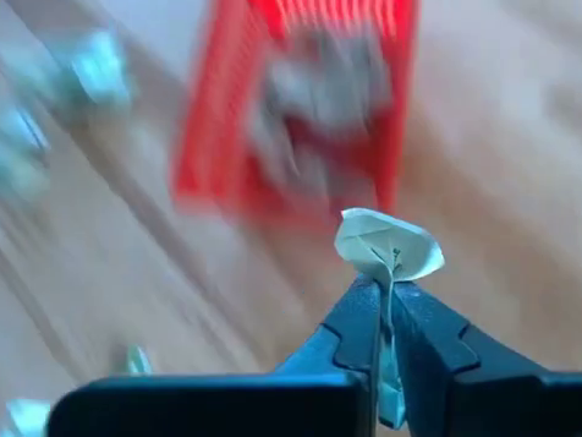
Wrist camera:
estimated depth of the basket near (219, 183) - 224mm
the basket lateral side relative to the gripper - Left
